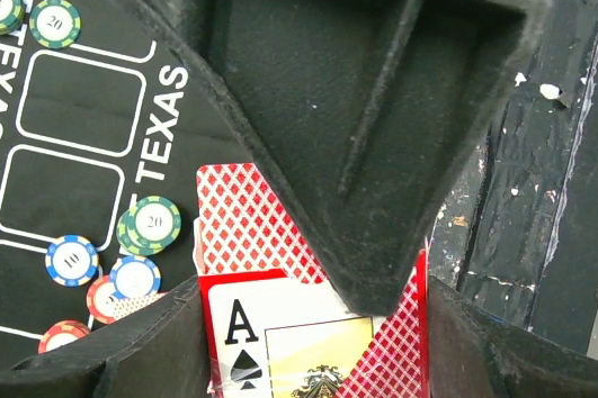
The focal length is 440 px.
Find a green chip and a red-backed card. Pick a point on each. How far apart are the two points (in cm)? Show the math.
Green chip: pixel (55, 23), depth ≈ 34.9 cm
Red-backed card: pixel (323, 383), depth ≈ 13.5 cm
Offset across the image ≈ 30.4 cm
Depth offset = 34.9 - 13.5 = 21.4 cm
Total distance = sqrt(offset across the image^2 + depth offset^2) = sqrt(30.4^2 + 21.4^2) = 37.2 cm
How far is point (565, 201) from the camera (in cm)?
37.3
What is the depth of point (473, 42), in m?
0.090
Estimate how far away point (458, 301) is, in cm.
11.4
